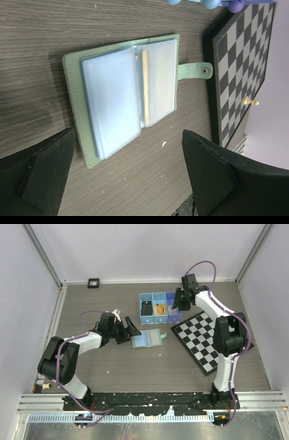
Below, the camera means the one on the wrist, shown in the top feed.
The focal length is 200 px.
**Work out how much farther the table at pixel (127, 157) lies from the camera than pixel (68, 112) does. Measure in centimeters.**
7.9cm

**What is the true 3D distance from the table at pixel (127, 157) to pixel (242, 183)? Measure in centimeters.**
18.0cm

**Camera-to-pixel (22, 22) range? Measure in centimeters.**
11.7cm

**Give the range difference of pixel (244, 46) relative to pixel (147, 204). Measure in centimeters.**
8.2cm

